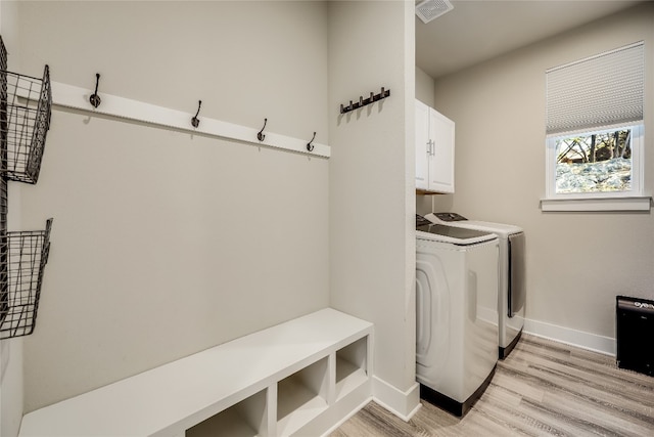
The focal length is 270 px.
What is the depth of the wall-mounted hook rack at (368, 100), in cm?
174.0
